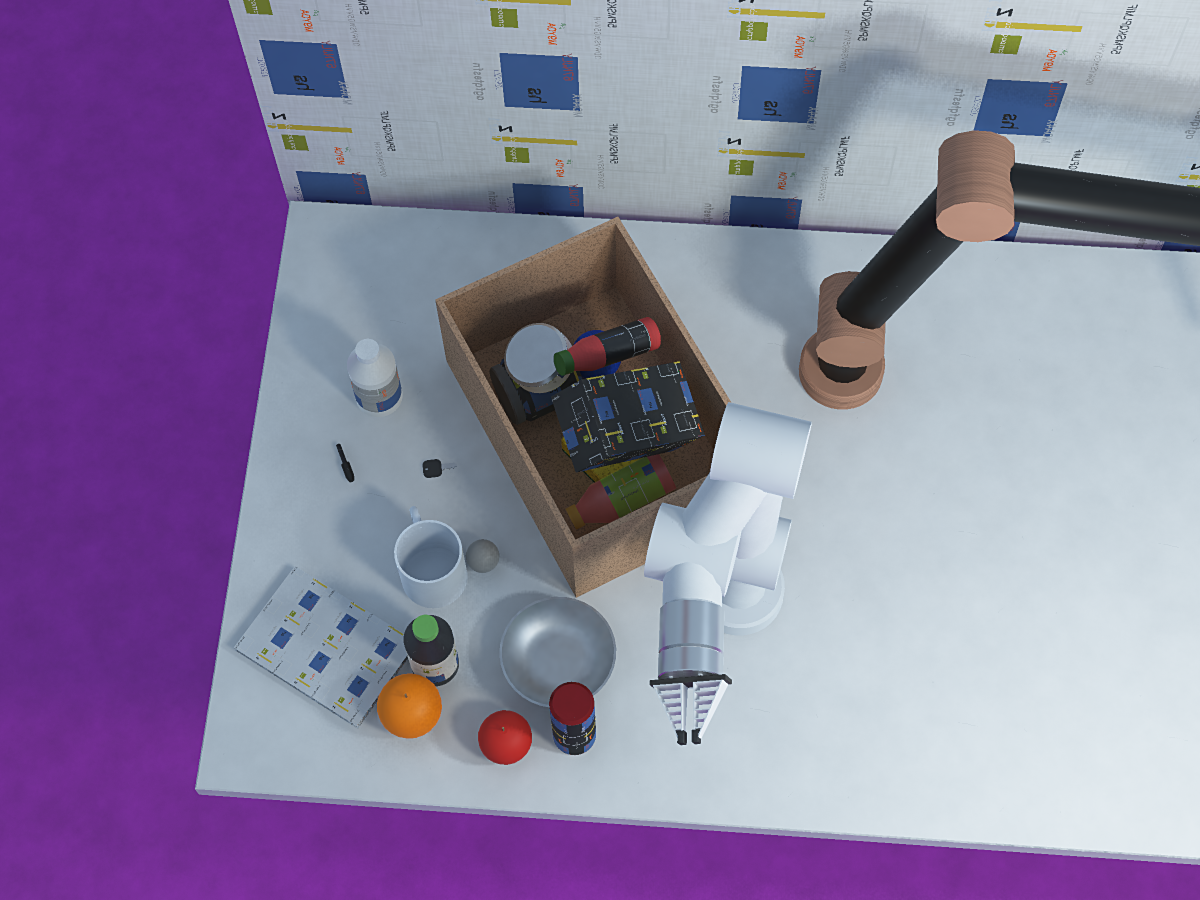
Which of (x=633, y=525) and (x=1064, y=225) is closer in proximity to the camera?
(x=1064, y=225)

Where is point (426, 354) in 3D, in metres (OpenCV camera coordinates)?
(-0.232, -0.128, 2.680)

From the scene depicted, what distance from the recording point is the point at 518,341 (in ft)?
8.32

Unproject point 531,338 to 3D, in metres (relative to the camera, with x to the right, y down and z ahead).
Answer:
(-0.087, -0.141, 2.530)

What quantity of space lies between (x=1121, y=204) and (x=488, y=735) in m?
0.96

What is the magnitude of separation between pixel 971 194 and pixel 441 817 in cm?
141.5

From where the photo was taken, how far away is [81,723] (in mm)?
3170

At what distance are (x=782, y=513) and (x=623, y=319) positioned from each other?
13.71 inches

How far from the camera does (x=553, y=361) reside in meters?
2.51

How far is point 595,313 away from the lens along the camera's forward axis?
8.853ft

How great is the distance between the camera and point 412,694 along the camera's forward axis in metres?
2.41

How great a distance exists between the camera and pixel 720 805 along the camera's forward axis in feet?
7.94

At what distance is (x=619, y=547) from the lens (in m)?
2.45

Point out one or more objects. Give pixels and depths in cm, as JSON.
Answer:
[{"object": "key", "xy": [435, 468], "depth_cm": 260.7}]

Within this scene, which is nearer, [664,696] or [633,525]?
[664,696]

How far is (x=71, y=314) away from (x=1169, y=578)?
1932mm

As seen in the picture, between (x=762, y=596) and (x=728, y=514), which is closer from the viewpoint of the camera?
(x=728, y=514)

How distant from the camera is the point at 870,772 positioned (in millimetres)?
2434
